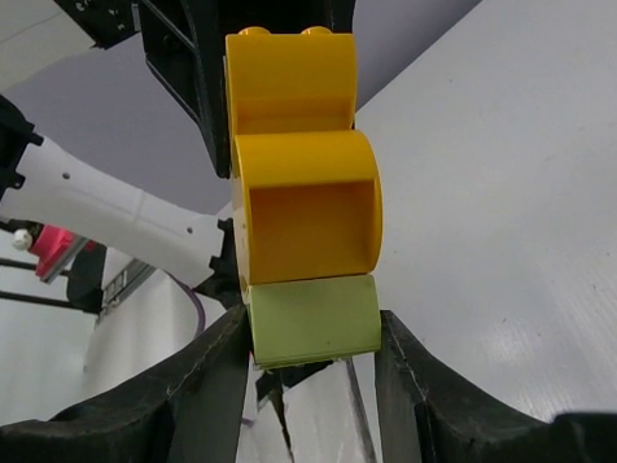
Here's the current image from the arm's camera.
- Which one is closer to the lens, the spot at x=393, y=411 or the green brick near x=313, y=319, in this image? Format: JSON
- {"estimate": "spot at x=393, y=411"}
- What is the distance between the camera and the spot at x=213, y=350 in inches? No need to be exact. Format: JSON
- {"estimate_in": 4}
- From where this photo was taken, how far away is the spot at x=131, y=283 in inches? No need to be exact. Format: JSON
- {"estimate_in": 42}
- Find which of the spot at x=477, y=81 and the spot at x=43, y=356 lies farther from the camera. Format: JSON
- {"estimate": "spot at x=43, y=356"}
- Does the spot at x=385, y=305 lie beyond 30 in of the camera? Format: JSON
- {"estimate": false}
